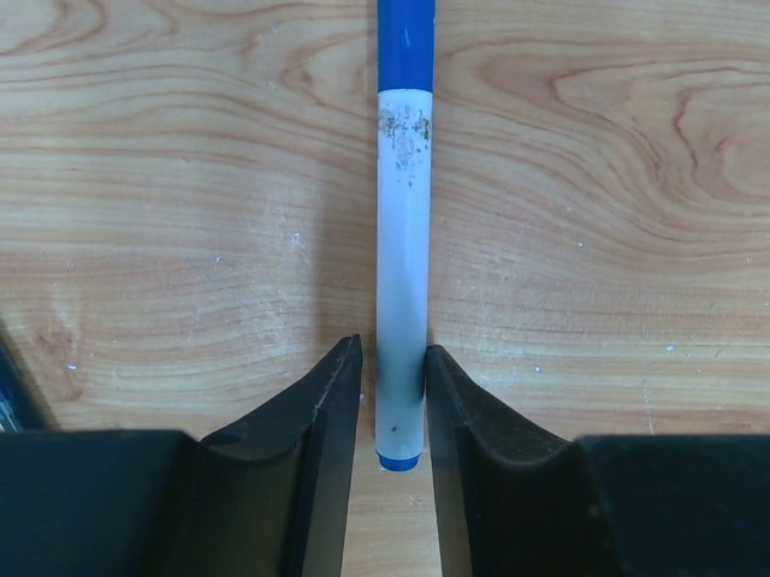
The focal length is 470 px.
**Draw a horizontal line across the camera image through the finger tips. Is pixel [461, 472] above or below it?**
below

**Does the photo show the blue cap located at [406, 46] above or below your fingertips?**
above

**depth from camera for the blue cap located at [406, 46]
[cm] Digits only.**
12.0

